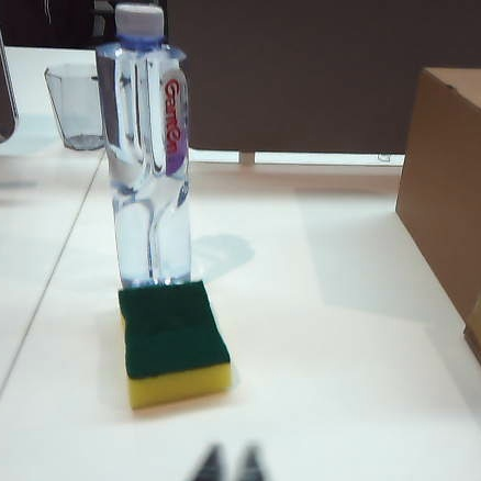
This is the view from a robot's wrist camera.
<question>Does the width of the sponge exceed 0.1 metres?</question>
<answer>No.</answer>
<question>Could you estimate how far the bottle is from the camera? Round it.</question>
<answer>0.34 metres.</answer>
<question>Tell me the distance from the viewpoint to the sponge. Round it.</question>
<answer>0.35 metres.</answer>
